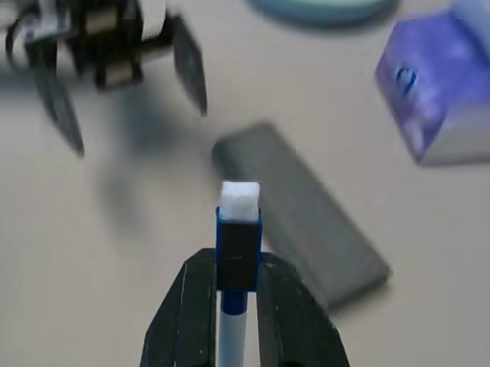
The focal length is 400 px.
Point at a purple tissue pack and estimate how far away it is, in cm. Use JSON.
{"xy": [456, 109], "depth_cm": 29.8}
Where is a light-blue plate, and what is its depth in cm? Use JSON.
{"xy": [327, 6], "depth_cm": 41.3}
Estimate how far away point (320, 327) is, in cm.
9.1
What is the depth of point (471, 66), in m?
0.310
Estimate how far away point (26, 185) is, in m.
0.314
